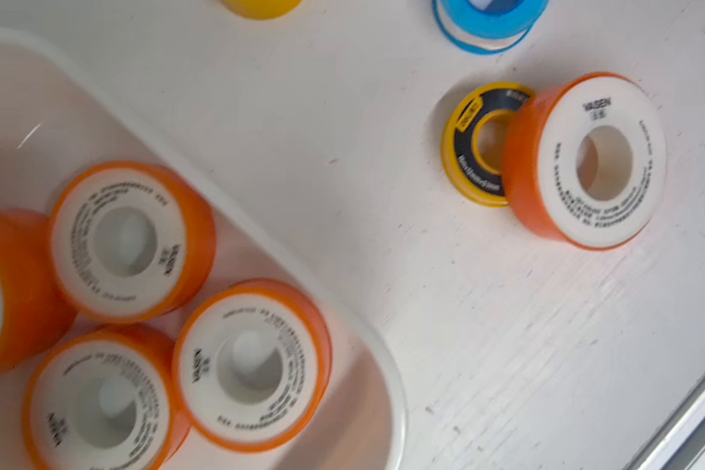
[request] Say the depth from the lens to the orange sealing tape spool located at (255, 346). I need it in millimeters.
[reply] 252 mm.
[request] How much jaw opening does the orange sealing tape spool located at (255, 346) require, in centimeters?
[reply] 7.2 cm.
